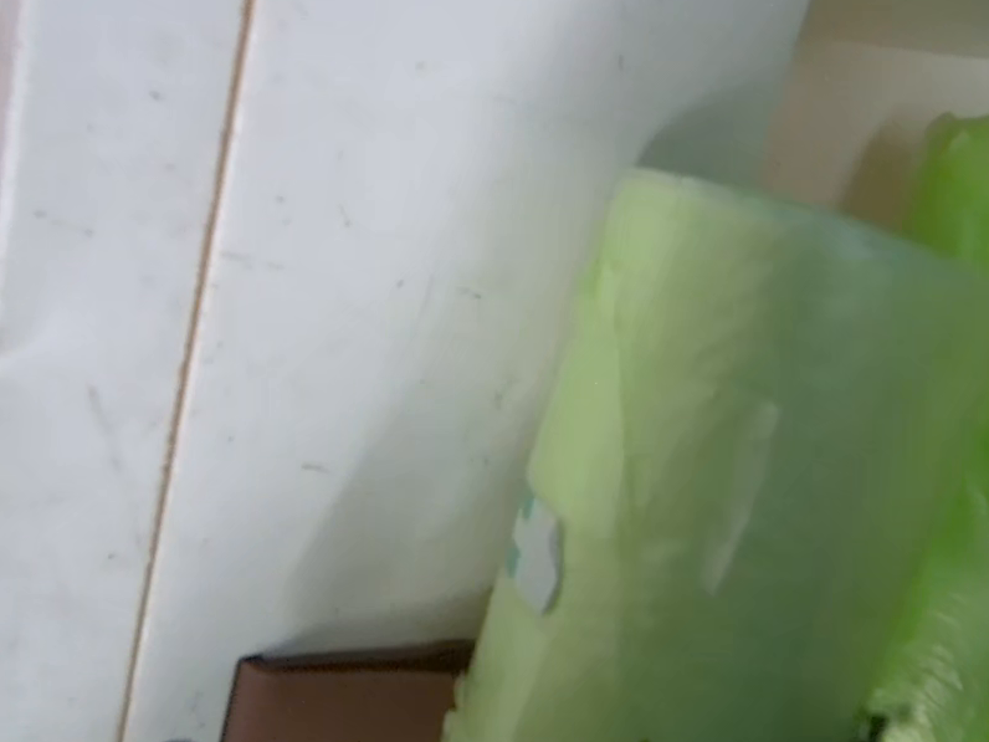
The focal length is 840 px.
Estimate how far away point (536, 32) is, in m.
0.101
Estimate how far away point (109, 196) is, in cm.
8.4
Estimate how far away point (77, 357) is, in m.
0.088
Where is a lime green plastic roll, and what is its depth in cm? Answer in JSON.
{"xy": [770, 394], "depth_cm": 8.1}
